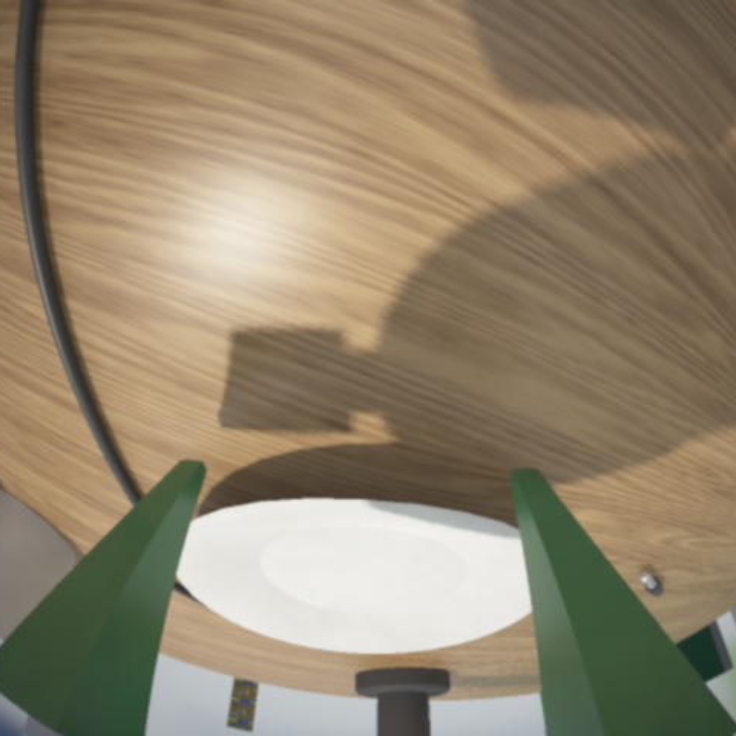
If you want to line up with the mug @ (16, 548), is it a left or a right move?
left
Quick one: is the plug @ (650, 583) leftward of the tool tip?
No
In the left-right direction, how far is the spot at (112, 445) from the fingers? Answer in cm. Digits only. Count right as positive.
-8.5
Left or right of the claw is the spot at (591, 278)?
right
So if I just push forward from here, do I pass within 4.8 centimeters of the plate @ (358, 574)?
No
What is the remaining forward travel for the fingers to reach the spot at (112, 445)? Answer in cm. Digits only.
1.2
